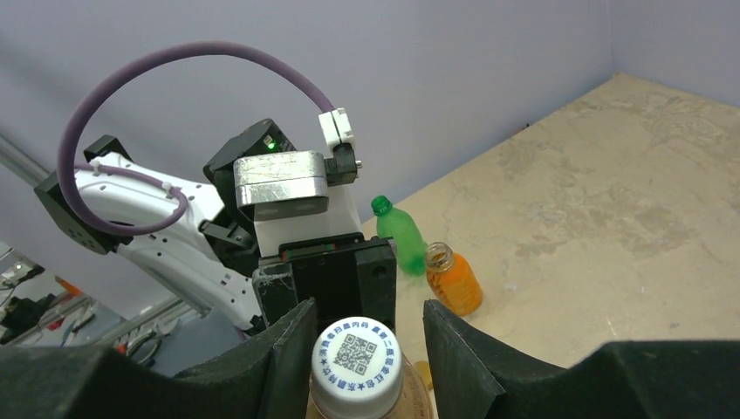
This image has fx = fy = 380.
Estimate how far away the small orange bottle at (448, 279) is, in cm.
52.5
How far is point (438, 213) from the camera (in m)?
0.74
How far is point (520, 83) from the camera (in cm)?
77.0
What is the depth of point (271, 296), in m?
0.20
